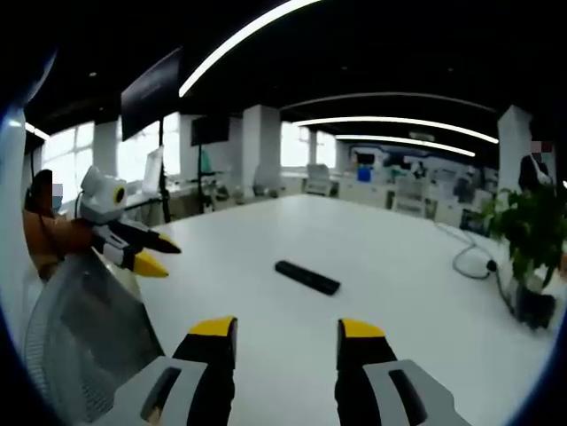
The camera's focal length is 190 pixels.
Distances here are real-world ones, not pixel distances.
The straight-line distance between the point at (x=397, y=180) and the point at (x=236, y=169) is 3.47 metres.
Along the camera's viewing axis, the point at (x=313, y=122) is 4.59 metres out.
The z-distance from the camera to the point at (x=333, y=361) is 0.19 metres.
